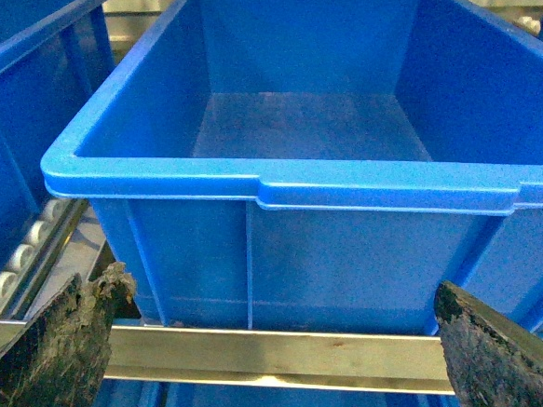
What's the spacing between the jaw tips and the brushed metal rail near (273, 358)? I need it in inches. Answer: 7.8
What's the spacing between the jaw tips and the rectangular blue box near (291, 177)? I need it in inches. Answer: 3.2
